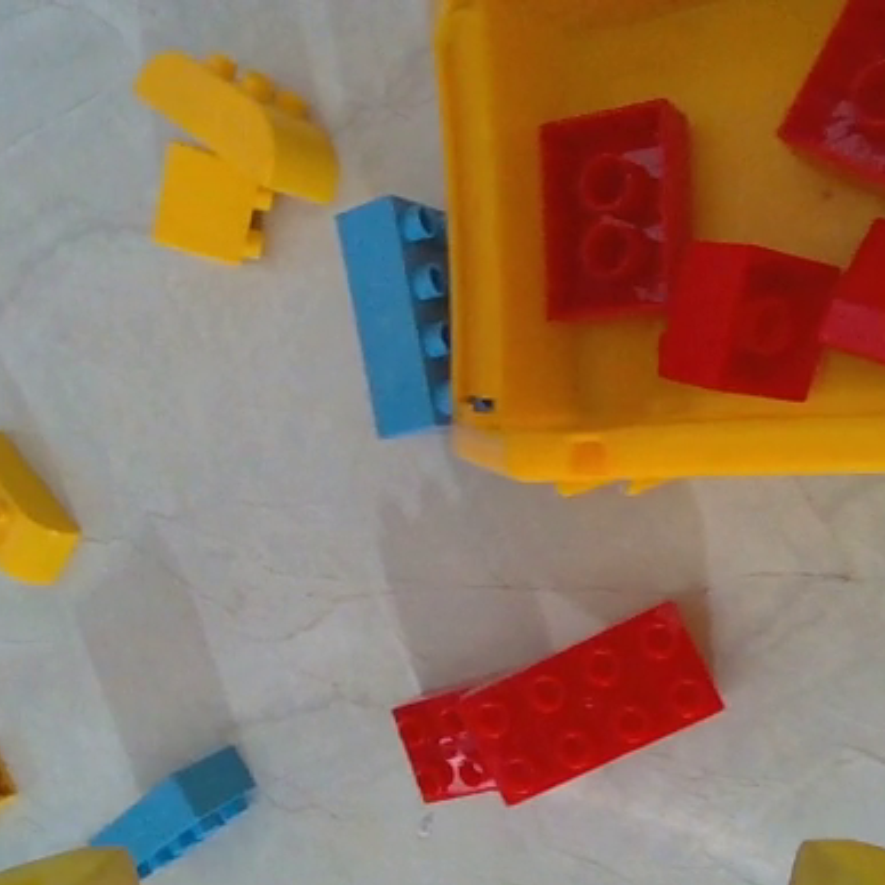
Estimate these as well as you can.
Suppose the image were accidentally flipped horizontally. Would the blue brick at 401,309 then show up to the left or right of the red brick at 561,705? -> right
Suppose the blue brick at 401,309 gets packed so it sits right over the red brick at 561,705. In the photo, does the blue brick at 401,309 move left or right? -> right
